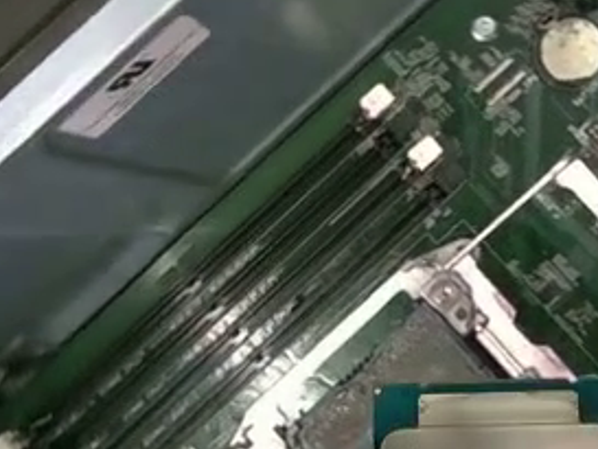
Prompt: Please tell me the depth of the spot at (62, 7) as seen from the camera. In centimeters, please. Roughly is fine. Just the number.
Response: 13

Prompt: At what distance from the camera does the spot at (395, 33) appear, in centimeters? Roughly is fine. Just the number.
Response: 26

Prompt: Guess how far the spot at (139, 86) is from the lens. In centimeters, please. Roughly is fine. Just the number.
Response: 17

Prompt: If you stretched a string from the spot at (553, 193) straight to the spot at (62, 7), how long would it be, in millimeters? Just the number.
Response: 172

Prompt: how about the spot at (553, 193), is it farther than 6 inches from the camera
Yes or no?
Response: Yes

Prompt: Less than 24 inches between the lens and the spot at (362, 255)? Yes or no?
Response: Yes

